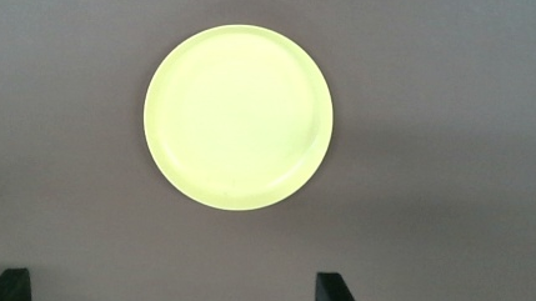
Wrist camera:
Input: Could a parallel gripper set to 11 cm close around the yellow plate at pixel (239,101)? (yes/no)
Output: no
